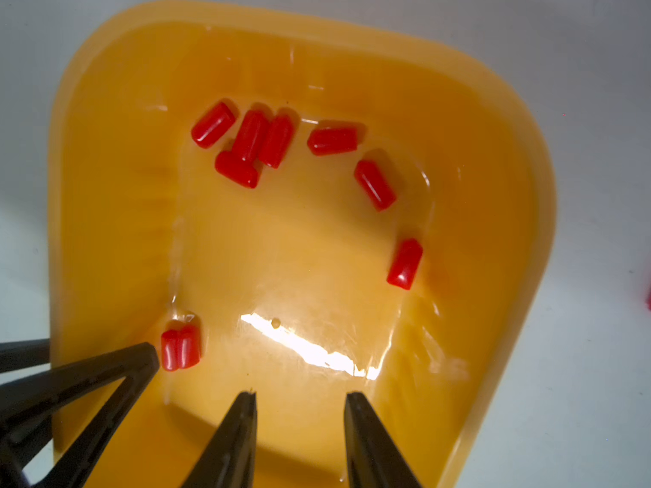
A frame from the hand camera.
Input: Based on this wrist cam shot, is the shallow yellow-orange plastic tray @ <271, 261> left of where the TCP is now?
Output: Yes
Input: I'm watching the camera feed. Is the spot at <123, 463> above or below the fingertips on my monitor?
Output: Below
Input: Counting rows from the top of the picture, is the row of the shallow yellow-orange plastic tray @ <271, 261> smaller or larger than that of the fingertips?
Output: Smaller
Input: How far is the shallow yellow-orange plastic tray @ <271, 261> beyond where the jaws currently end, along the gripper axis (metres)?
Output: 0.078 metres
